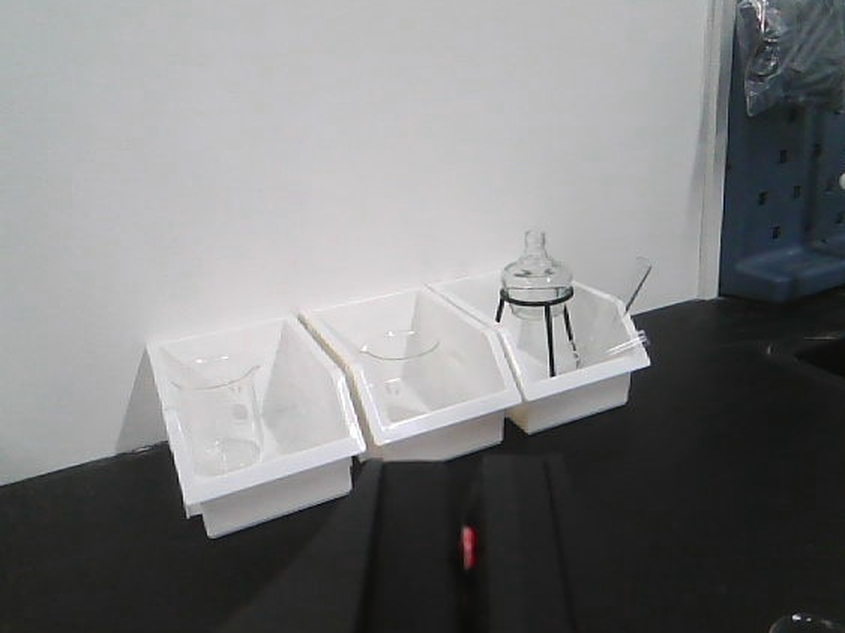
Prompt: Please work out how wide the white bin at (251, 492) is. Reply in plain English.
Response: About 0.150 metres.

Prompt: Camera-to-white bin at (251, 492) range? Reply in plain English.
Response: I'd say 0.627 metres.

